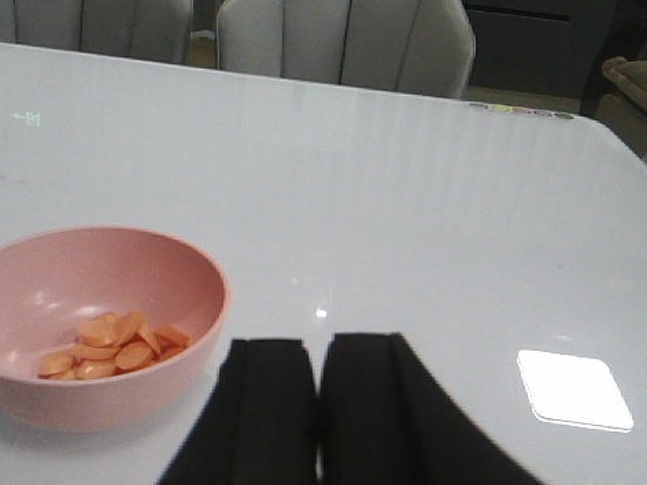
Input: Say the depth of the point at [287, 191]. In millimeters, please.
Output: approx. 597 mm
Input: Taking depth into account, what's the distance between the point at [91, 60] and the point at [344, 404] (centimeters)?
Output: approx. 85.5 cm
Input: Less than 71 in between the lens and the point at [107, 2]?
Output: yes
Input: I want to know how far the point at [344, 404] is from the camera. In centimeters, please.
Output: approx. 10.1 cm
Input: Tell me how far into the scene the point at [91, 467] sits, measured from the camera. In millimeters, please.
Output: approx. 318 mm
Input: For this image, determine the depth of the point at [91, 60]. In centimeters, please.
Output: approx. 85.7 cm
